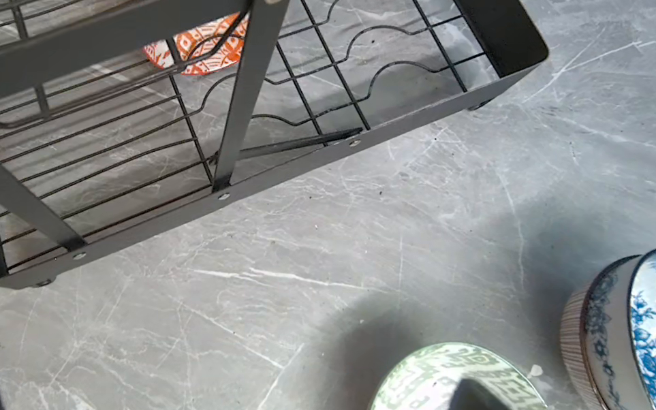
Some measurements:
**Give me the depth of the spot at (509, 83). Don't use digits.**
thirty-seven centimetres

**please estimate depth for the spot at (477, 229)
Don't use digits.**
forty centimetres

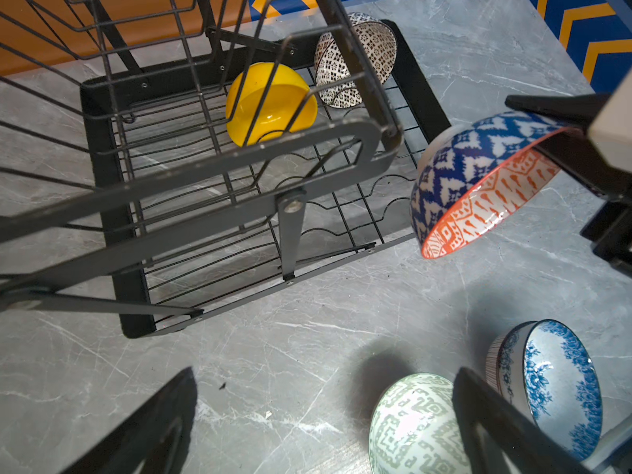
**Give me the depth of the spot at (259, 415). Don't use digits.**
thirty centimetres

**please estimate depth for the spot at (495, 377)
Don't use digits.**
twenty-eight centimetres

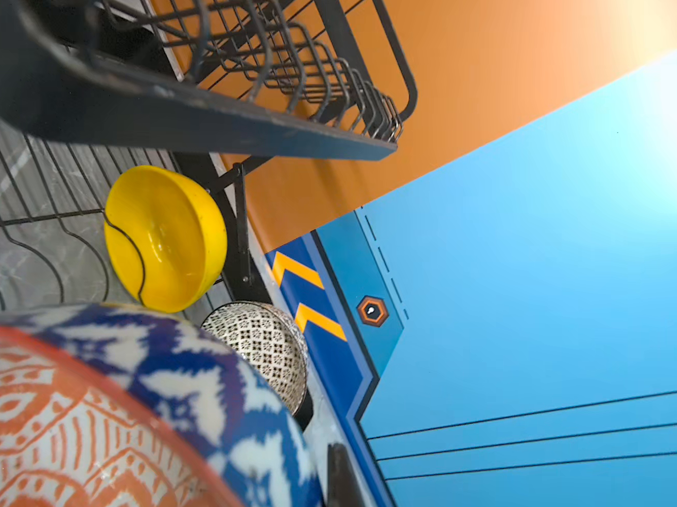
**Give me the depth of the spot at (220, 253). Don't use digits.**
twenty-seven centimetres

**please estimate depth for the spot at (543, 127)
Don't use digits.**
thirty-nine centimetres

